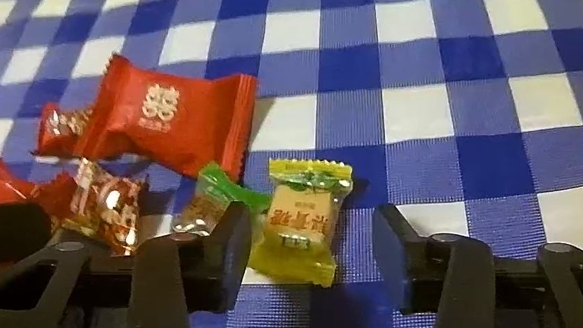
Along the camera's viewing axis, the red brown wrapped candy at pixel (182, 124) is 19.4 centimeters out.
